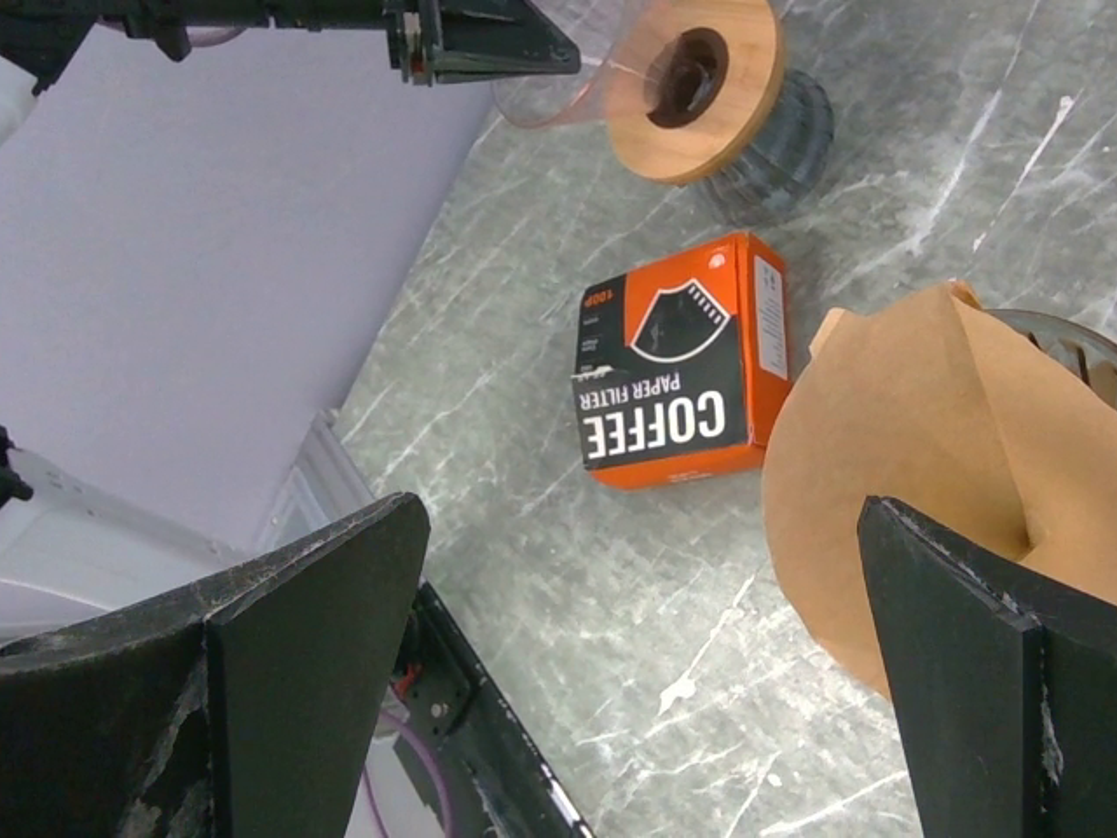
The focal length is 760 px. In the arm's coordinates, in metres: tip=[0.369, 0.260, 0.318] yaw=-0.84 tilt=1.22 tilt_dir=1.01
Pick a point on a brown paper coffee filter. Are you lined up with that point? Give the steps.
Brown paper coffee filter: pixel (938, 418)
Spot straight below the gripper: (842, 543)
Error right in the picture ≈ 0.021 m
Error up in the picture ≈ 0.040 m
Picture right, in the arm's axes = (cos(yaw), sin(yaw)) = (cos(-0.84), sin(-0.84)) = (0.667, -0.745)
Picture up, in the arm's axes = (-sin(yaw), cos(yaw)) = (0.745, 0.667)
Move = error right × picture right + error up × picture up = 0.021 × (0.667, -0.745) + 0.040 × (0.745, 0.667) = (0.044, 0.011) m
New position = tip + move = (0.369, 0.260) + (0.044, 0.011) = (0.413, 0.271) m
Length of the move = √(0.044² + 0.011²) = 0.045 m
Lined up (within 0.02 m)? 0.045 ≥ 0.02, so no
